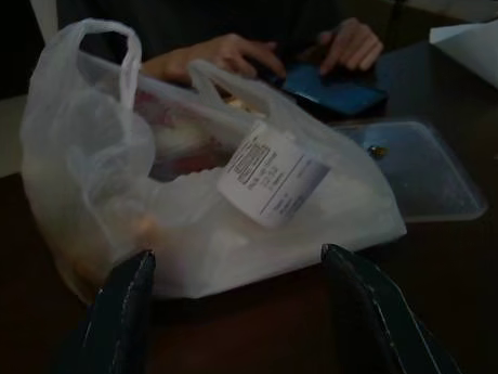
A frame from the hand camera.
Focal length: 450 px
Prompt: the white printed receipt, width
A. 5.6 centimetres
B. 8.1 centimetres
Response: A. 5.6 centimetres

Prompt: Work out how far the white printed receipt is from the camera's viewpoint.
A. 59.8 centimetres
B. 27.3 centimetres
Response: B. 27.3 centimetres

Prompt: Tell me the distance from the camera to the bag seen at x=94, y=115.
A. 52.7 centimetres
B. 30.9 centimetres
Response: B. 30.9 centimetres

